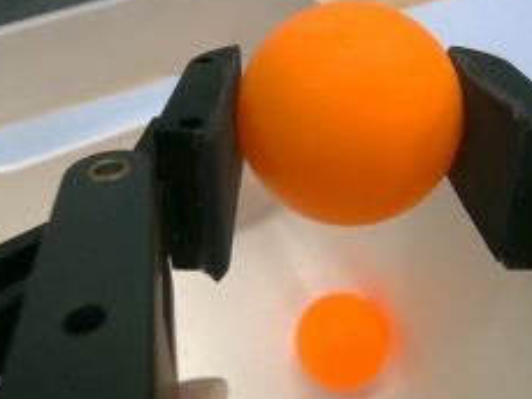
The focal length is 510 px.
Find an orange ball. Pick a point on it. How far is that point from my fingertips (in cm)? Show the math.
Where the fingertips would meet: at (333, 110), depth ≈ 10.8 cm
Orange ball: at (342, 332), depth ≈ 22.8 cm
Forward = object depth − fingertip depth = 22.8 − 10.8 = 12.0 cm
Right of the fingertips ≈ 1.0 cm
Down from the fingertips ≈ 9.5 cm
Straight-line distance = √(forward² + right² + down²) = √(12.0² + 1.0² + 9.5²) = 15.3 cm
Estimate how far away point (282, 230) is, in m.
0.267
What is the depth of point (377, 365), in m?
0.220
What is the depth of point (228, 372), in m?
0.229
